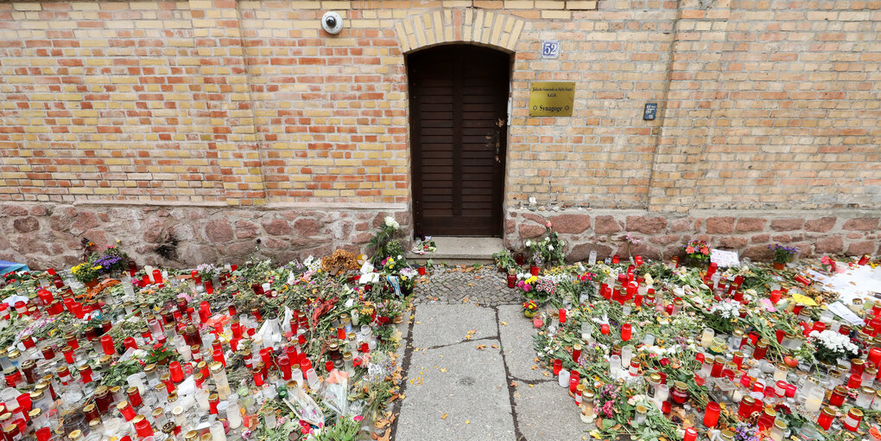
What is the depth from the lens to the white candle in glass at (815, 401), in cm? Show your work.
Edges: (819, 386), (810, 412)
Actual size parallel to the image plane ≈ 19.1 cm
Size in pixels = √((819 - 810)² + (412 - 386)²) = 28 px
Focal length ≈ 390 px
Depth = focal length × actual size / size in pixels = 390 × 19.1 / 28 = 266.0 cm
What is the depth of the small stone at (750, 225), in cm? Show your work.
Edges: (736, 224), (764, 224)
Actual size parallel to the image plane ≈ 33.2 cm
Size in pixels = 764 - 736 = 28 px
Depth = focal length × actual size / size in pixels = 390 × 33.2 / 28 = 462.4 cm
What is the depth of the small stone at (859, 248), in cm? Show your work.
Edges: (843, 252), (878, 246)
Actual size parallel to the image plane ≈ 41.7 cm
Size in pixels = √((878 - 843)² + (252 - 246)²) = 36 px
Depth = focal length × actual size / size in pixels = 390 × 41.7 / 36 = 451.8 cm
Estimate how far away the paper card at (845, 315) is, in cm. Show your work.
Edges: (831, 303), (862, 326)
Actual size parallel to the image plane ≈ 36.3 cm
Size in pixels = √((862 - 831)² + (326 - 303)²) = 39 px
Depth = focal length × actual size / size in pixels = 390 × 36.3 / 39 = 363.0 cm
